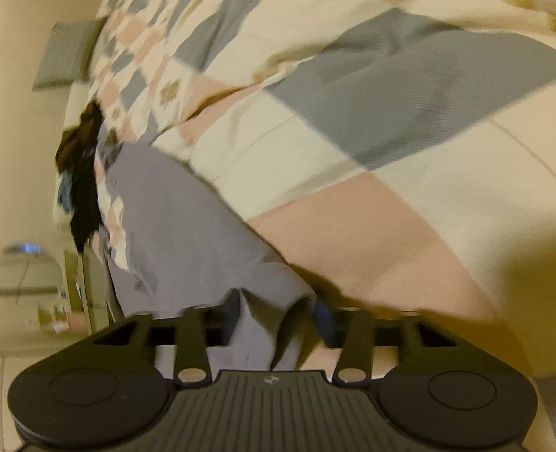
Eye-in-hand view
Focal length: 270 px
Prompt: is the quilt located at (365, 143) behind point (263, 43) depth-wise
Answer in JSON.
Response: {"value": false}

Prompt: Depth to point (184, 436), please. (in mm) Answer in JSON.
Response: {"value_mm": 34}

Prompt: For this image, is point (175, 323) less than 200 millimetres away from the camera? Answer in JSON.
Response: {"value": true}

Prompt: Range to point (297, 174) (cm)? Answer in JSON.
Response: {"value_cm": 14.7}

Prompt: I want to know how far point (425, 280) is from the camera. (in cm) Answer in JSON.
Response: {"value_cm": 10.2}

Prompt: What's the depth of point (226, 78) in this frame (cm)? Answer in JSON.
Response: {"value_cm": 23.1}

